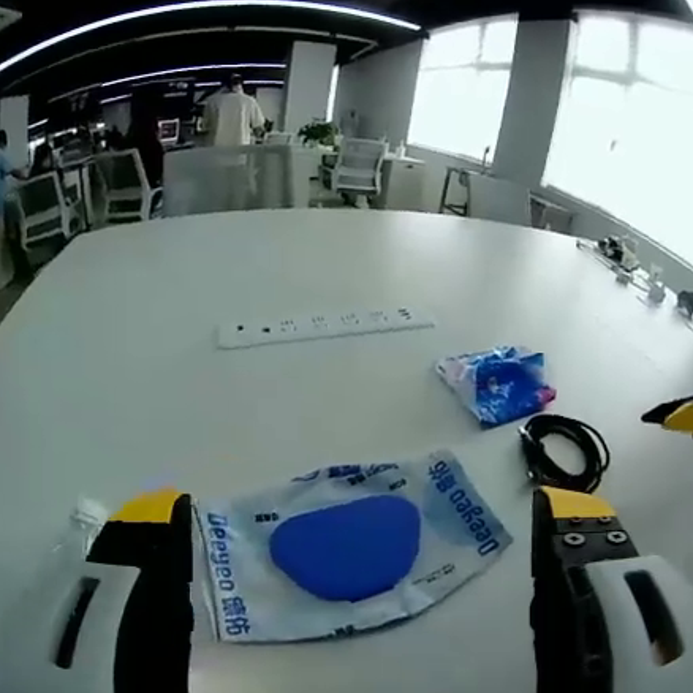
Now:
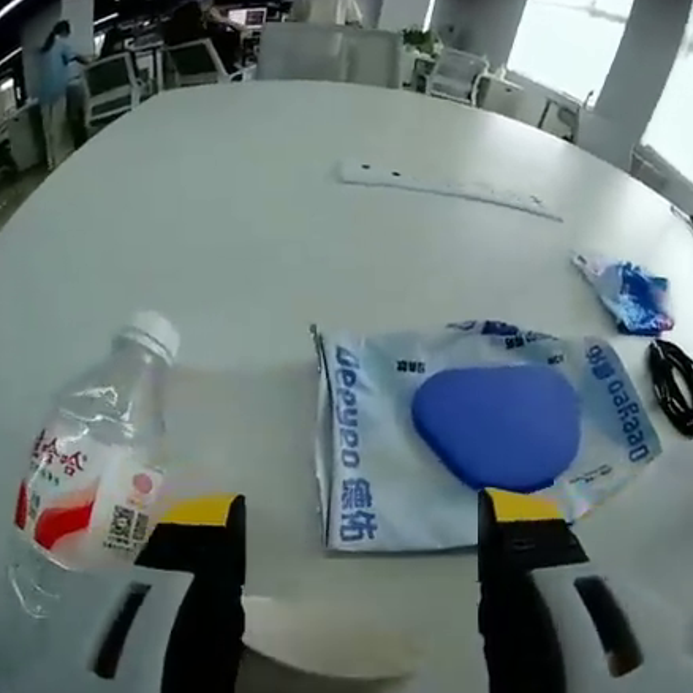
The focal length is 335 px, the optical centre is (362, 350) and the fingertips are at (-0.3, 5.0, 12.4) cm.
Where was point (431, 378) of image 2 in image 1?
[283, 523]
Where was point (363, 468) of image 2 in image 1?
[237, 590]
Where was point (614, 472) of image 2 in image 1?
[458, 569]
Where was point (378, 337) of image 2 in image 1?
[240, 500]
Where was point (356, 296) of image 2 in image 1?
[227, 464]
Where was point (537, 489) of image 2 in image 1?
[379, 593]
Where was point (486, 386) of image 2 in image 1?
[330, 523]
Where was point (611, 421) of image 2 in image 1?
[455, 525]
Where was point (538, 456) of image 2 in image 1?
[378, 569]
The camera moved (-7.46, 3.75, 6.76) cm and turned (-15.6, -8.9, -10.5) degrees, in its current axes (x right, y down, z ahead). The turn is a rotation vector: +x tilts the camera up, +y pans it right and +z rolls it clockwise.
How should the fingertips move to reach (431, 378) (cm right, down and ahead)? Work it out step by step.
In image 1: (283, 523)
Lens distortion: too large to triangulate
Depth ≈ 17.5 cm
Right of the camera = (x - centre x) × depth / focal length = (431 - 362) × 17.5 / 335 = 3.6 cm
Down from the camera = (y - centre y) × depth / focal length = (378 - 350) × 17.5 / 335 = 1.5 cm
From the fingertips = (right, down, depth) - fingertips = (3.6, 1.5, 17.5) - (-0.3, 5.0, 12.4) = (3.9, -3.5, 5.1) cm
Would closing now pinch that exact spot? no
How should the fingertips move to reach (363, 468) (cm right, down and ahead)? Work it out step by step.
In image 1: (237, 590)
Lens distortion: too large to triangulate
Depth ≈ 14.0 cm
Right of the camera ≈ 0.0 cm
Down from the camera ≈ 5.2 cm
From the fingertips = (right, down, depth) - fingertips = (0.0, 5.2, 14.0) - (-0.3, 5.0, 12.4) = (0.3, 0.2, 1.6) cm
Would closing now pinch that exact spot? no
